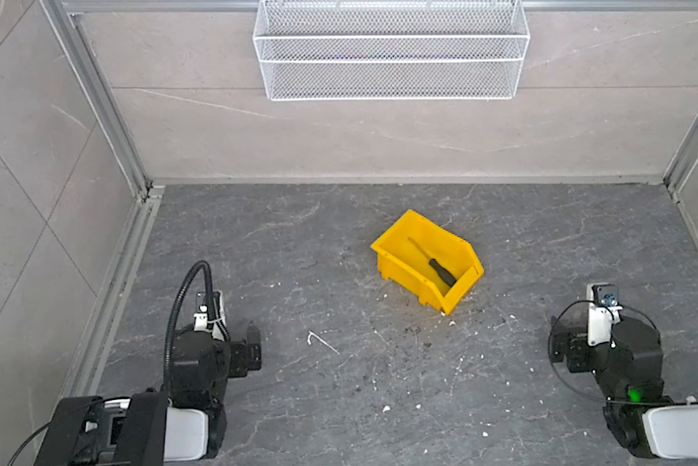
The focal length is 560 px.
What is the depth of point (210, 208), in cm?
119.4
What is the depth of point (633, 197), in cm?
122.2
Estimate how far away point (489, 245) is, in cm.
113.0
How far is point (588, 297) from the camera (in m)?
0.838
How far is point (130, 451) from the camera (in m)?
0.470
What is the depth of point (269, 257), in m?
1.102
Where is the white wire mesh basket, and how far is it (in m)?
(291, 34), 0.942 m
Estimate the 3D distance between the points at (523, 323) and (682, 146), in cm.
55.6
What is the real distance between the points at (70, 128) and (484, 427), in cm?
90.9
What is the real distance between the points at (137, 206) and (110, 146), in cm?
16.3
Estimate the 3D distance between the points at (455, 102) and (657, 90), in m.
0.396
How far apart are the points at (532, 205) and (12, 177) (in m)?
0.948
